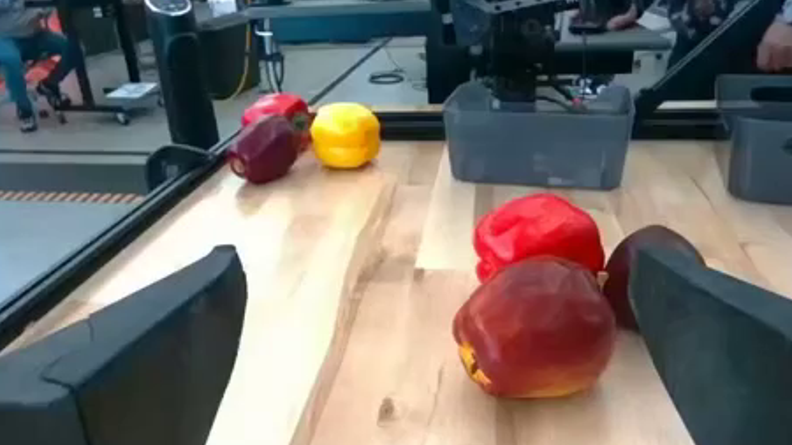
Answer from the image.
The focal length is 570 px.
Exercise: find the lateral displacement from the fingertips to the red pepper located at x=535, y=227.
8.8 cm right
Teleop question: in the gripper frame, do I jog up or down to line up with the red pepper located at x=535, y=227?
down
